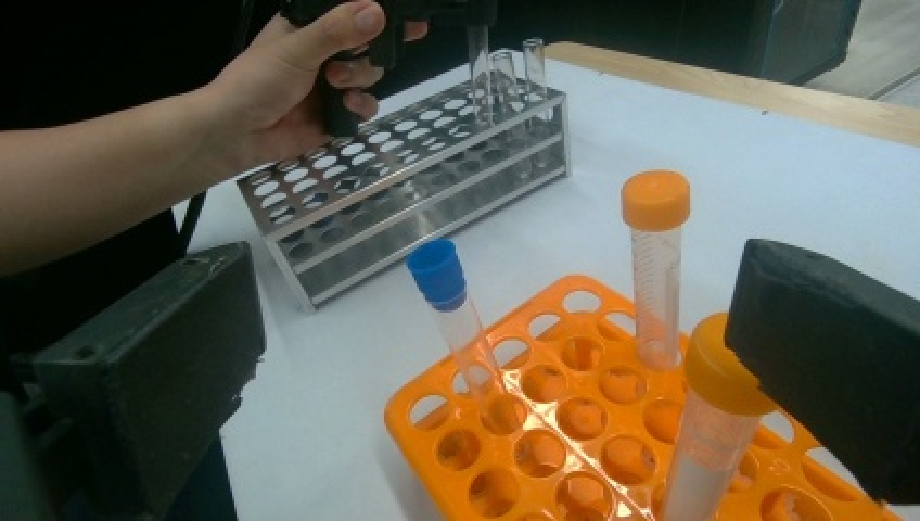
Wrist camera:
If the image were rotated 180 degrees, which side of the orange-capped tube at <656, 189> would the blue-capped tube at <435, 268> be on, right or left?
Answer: right
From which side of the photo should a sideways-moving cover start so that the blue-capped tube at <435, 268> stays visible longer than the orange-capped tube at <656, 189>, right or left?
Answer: right
